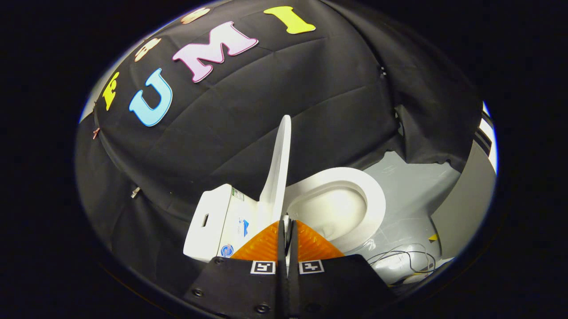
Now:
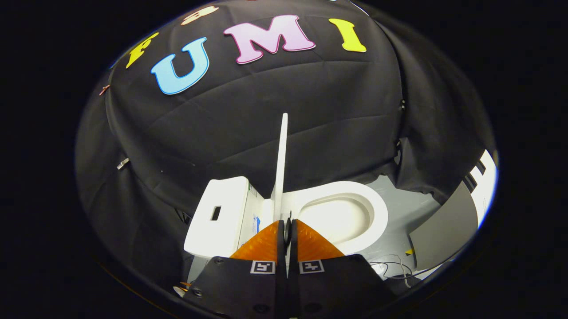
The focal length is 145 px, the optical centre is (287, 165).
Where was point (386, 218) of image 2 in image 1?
[386, 205]
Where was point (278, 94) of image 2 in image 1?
[241, 97]
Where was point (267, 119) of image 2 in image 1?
[239, 123]
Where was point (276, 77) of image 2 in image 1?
[232, 83]
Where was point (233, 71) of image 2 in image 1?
[193, 90]
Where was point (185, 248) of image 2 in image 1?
[184, 252]
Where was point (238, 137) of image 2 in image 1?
[221, 147]
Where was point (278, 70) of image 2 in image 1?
[232, 76]
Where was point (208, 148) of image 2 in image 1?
[199, 163]
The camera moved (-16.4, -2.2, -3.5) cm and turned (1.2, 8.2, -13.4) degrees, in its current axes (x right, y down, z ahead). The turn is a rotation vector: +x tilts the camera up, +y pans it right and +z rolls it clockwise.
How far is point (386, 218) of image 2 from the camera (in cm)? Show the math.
In image 1: (386, 205)
Lens distortion: too large to triangulate
Depth by eye ≈ 41.4 cm
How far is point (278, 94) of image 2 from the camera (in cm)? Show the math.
In image 1: (241, 97)
Lens distortion: too large to triangulate
Depth by eye ≈ 57.6 cm
